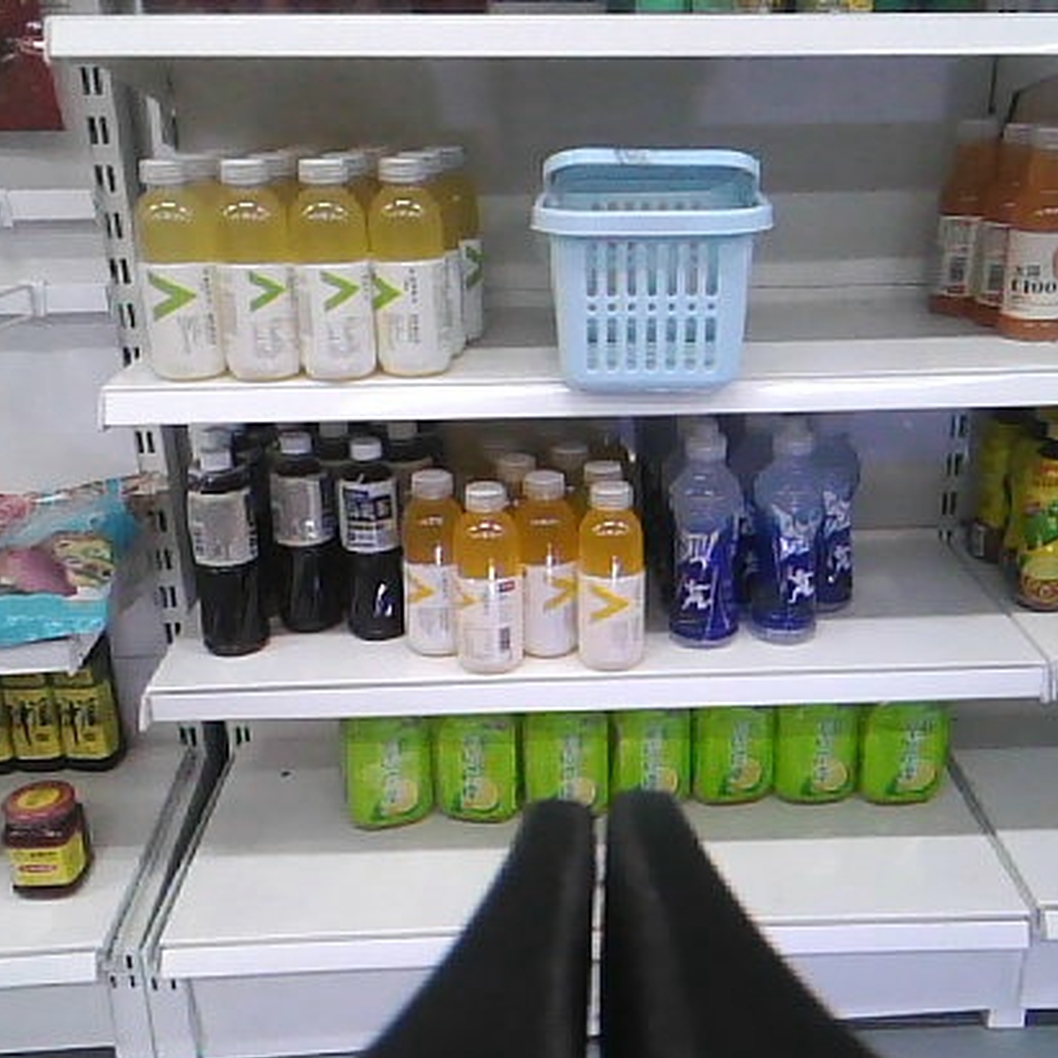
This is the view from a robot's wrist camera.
**Question:** How wide is the basket, so I know how far to open the claw?
(A) 0.167 m
(B) 0.108 m
**Answer:** (A) 0.167 m

**Question:** Estimate depth: the basket.
(A) 1.756 m
(B) 1.041 m
**Answer:** (B) 1.041 m

